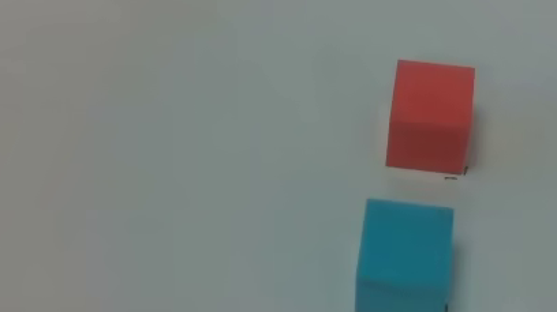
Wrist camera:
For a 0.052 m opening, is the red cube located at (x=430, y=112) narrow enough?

yes

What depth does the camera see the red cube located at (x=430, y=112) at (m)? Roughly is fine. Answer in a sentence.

The red cube located at (x=430, y=112) has a depth from the camera of 0.41 m.

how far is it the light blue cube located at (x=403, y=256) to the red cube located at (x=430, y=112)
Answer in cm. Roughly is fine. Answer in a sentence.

As the crow flies, the light blue cube located at (x=403, y=256) to the red cube located at (x=430, y=112) is 8 cm.

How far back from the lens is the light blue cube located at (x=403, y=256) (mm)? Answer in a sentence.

The camera sees the light blue cube located at (x=403, y=256) at a depth of 369 mm.

